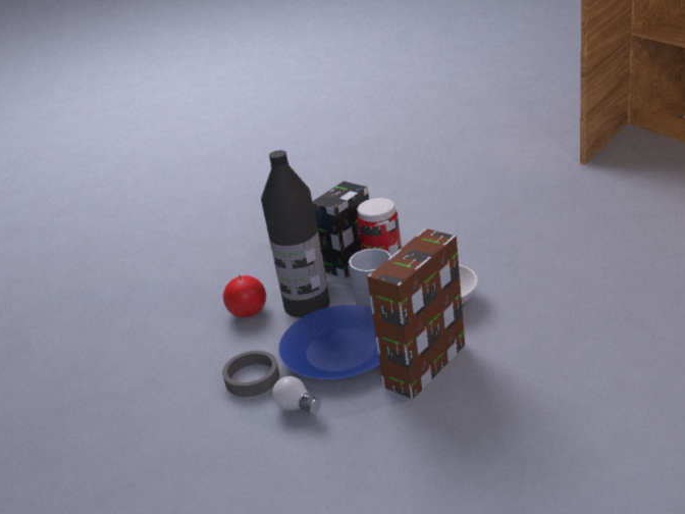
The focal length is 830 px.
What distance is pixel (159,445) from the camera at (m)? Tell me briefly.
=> Close to 1.29 metres.
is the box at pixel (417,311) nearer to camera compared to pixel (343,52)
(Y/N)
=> Y.
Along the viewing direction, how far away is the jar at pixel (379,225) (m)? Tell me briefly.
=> 1.54 metres.
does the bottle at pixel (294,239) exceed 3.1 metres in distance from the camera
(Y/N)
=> N.
